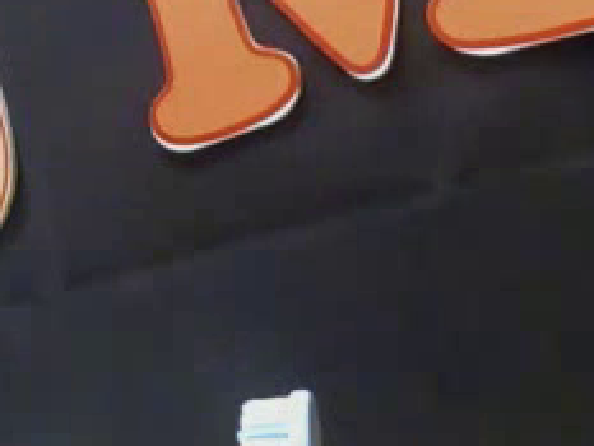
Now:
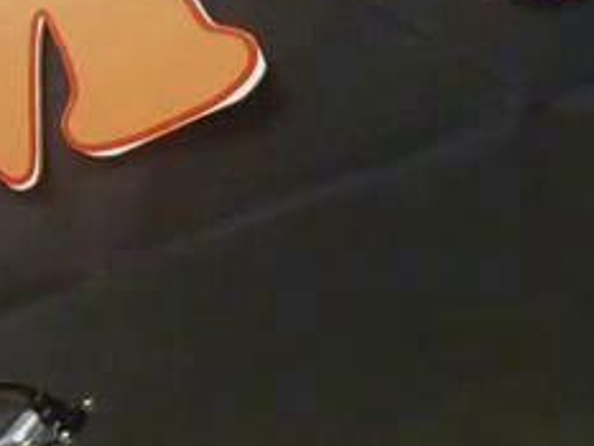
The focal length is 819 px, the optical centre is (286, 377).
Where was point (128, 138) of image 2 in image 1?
[509, 39]
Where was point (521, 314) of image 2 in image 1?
out of view
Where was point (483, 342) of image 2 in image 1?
out of view
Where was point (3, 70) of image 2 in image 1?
out of view
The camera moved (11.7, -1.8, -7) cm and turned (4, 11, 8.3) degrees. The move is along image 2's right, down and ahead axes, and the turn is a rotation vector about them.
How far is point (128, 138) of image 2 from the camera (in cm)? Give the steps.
In image 1: (509, 39)
Lens distortion: too large to triangulate
Depth: about 51.7 cm
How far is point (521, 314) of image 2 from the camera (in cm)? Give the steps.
In image 1: out of view, so can't triangulate
Depth: about 49.8 cm
